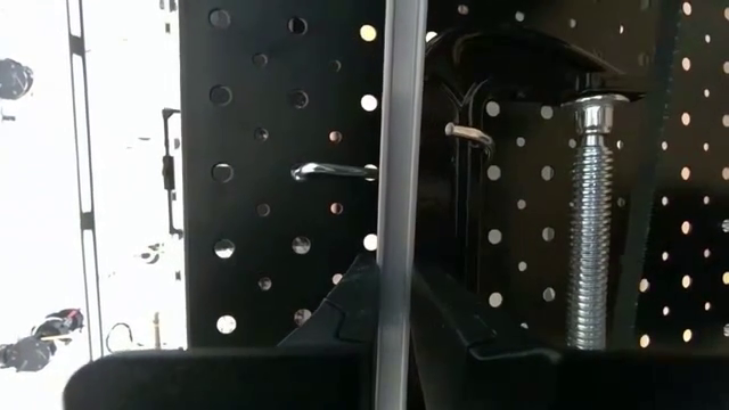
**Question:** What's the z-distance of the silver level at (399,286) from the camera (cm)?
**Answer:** 9.8 centimetres

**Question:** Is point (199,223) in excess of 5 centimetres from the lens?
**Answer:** yes

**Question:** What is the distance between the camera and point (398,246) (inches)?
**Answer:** 3.8 inches

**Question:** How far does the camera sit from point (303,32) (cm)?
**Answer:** 12.7 centimetres

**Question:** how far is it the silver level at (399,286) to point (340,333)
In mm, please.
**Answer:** 38 millimetres

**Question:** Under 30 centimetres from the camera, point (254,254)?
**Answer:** yes

